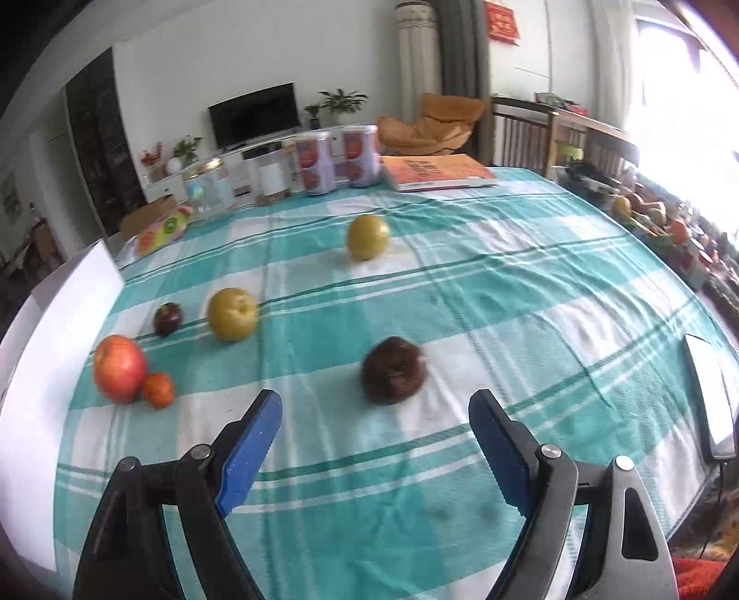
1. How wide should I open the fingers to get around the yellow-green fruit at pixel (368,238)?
About 4.6 cm across.
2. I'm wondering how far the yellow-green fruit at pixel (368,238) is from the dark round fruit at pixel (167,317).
That's roughly 23.7 cm.
